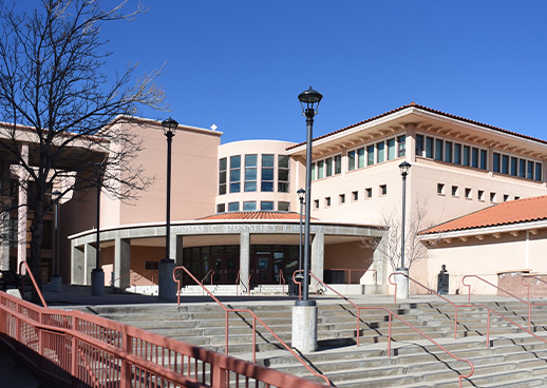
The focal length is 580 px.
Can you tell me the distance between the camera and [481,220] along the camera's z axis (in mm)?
32287

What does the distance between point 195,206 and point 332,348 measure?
3320 centimetres

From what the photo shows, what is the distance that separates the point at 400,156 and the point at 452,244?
6.01 metres

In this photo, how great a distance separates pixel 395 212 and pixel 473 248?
4.88m

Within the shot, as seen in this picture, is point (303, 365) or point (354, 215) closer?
point (303, 365)

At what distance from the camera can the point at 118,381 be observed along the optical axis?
6877 mm

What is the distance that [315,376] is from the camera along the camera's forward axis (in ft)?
36.6

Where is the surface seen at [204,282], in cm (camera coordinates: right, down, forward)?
(-498, 641, 4228)

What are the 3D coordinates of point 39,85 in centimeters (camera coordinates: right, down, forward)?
(-606, -280, 1564)

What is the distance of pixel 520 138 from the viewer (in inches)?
1459

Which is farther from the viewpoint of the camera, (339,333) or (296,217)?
(296,217)

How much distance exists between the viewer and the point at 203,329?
1292 centimetres

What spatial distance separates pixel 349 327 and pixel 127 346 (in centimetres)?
953

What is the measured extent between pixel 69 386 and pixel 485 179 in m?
33.5

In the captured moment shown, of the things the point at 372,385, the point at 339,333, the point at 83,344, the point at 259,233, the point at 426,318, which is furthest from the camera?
the point at 259,233

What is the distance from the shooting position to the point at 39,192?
50.2ft

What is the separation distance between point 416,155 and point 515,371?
859 inches

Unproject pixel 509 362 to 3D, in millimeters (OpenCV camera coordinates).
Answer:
(5890, 4205, 13956)

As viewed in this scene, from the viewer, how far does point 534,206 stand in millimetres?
31455

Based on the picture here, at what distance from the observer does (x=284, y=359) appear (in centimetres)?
1143

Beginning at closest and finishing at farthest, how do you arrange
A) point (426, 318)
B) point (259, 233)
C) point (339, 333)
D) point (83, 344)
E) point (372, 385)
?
point (83, 344) < point (372, 385) < point (339, 333) < point (426, 318) < point (259, 233)

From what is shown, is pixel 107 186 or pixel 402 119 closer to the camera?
pixel 107 186

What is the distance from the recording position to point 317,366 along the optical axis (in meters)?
11.5
